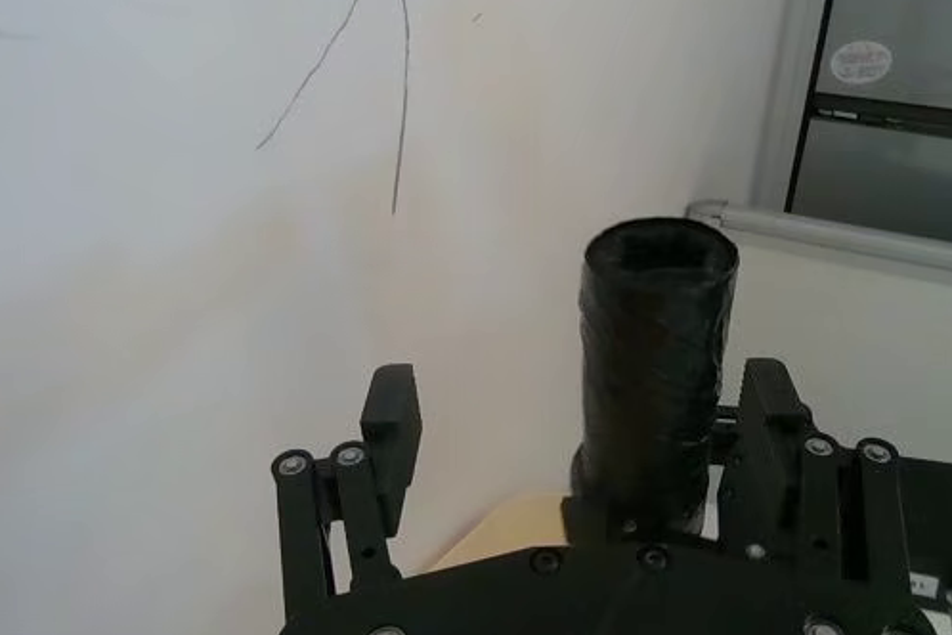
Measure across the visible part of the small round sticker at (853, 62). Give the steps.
Real span ≈ 7.5 cm
Edges: (830, 62), (891, 62)
Span in the image = 891 − 830 = 61 px
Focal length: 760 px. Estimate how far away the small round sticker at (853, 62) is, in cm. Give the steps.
Depth = focal length × real span / span in the image = 760 × 7.5 / 61 = 93.4 cm
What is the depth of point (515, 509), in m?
0.533
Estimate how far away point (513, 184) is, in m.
0.426
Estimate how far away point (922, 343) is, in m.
0.721
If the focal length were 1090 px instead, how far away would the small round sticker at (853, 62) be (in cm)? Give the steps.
Depth = focal length × real span / span in the image = 1090 × 7.5 / 61 = 134.0 cm
